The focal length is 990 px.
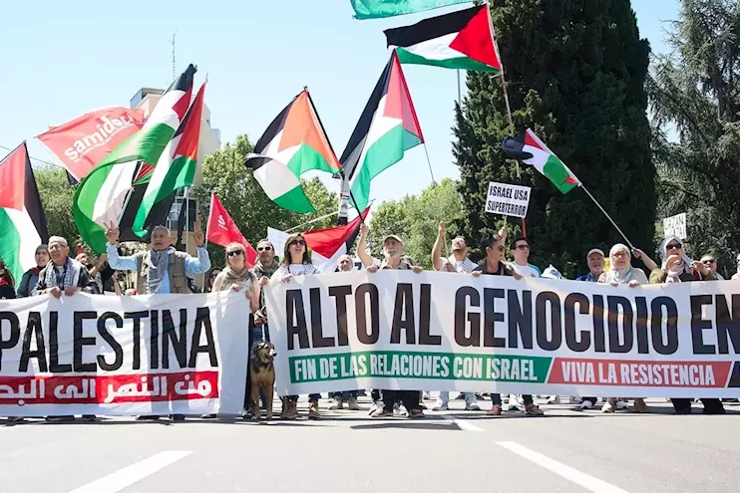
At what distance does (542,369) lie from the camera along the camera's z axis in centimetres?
1274

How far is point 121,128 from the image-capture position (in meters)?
16.9

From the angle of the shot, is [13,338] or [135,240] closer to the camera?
[13,338]

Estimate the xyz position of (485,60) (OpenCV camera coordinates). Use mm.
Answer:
(1758, -2860, 15566)

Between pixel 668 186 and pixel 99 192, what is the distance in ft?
110

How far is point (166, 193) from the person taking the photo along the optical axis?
14.1 meters

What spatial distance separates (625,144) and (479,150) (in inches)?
192

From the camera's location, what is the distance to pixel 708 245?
142 ft

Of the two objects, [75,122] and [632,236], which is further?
[632,236]

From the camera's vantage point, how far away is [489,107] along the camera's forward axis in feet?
114

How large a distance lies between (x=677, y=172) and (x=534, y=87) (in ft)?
43.2

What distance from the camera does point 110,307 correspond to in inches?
488

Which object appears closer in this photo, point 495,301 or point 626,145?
point 495,301

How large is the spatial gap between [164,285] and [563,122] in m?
22.9

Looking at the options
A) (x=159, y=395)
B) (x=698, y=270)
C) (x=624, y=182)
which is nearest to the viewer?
(x=159, y=395)

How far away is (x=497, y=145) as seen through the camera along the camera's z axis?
3391 cm

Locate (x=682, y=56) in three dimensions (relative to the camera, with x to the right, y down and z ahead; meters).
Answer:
(13.70, -8.35, 45.12)

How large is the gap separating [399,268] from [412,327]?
2.71 ft

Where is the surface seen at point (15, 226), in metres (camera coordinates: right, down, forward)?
(-5.39, -0.31, 14.84)

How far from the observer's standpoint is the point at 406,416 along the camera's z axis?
12.0 metres

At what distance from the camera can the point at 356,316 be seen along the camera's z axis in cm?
1237

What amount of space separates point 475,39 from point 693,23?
106 ft

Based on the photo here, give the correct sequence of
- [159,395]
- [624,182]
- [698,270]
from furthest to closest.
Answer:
[624,182], [698,270], [159,395]
